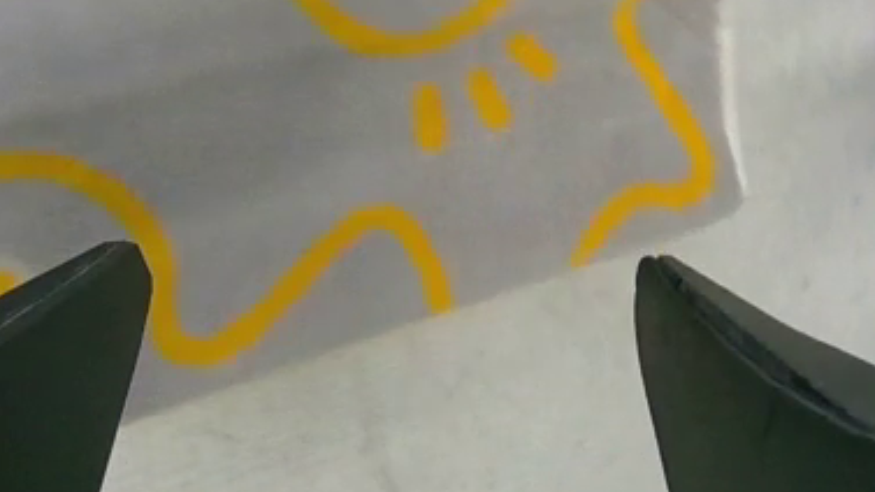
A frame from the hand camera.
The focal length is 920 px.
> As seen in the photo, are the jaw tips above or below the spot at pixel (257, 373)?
Above.
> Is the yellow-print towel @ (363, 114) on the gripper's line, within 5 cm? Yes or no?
No.
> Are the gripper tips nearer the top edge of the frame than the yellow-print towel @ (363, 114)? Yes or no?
No.
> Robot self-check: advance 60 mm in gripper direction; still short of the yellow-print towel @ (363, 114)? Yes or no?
Yes.
